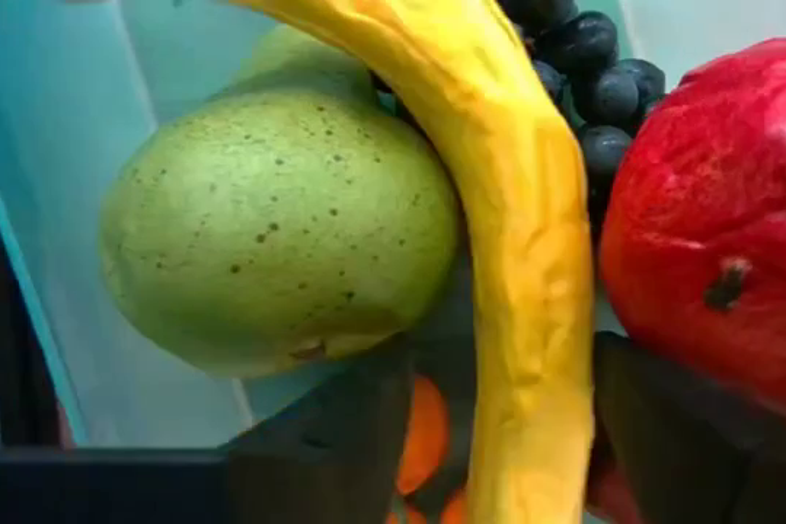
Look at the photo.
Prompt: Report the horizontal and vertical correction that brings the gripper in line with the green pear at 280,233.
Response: Roughly 4.3cm to the left and 3.2cm up.

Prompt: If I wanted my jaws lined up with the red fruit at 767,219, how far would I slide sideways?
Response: Approximately 3.9cm to the right.

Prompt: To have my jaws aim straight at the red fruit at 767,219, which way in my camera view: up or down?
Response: Nudge it up.

